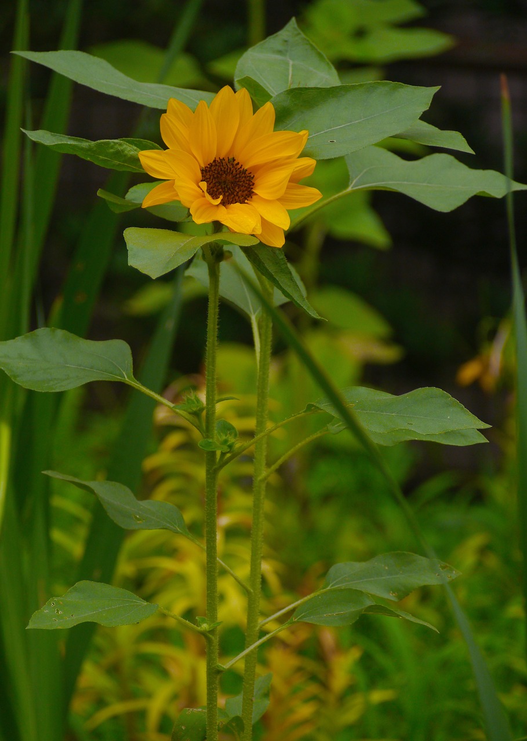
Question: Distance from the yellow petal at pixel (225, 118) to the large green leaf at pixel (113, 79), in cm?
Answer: 9.5 cm

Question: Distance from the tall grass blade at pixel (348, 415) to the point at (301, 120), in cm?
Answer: 22.0 cm

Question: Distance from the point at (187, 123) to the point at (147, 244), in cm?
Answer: 10.2 cm

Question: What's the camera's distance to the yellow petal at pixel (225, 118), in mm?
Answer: 678 mm

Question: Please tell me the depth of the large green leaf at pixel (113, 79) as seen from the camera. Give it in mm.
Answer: 717 mm

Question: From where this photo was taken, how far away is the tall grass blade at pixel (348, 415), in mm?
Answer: 565 mm

